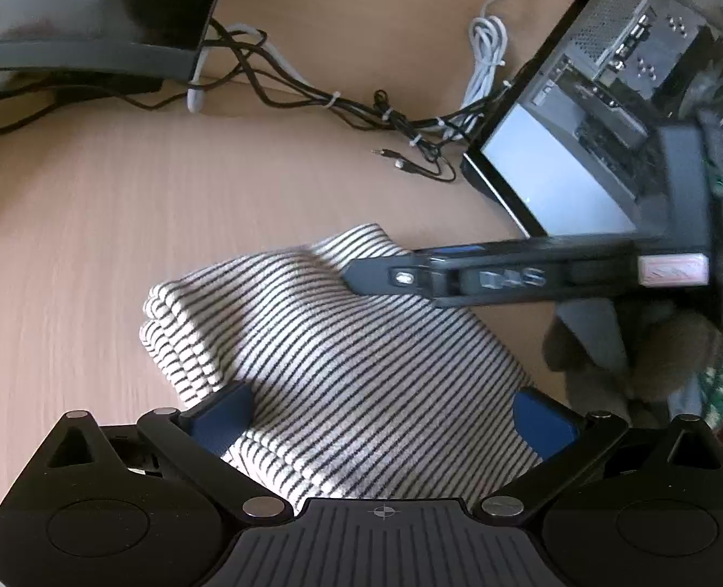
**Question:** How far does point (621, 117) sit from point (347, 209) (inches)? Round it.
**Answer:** 12 inches

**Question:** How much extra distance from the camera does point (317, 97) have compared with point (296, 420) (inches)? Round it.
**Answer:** 11 inches

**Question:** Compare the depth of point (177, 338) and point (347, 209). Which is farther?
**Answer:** point (347, 209)

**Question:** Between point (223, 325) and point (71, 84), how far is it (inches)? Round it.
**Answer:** 11 inches

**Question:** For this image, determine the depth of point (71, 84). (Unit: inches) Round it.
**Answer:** 10 inches

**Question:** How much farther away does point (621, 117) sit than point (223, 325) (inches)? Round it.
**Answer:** 7 inches

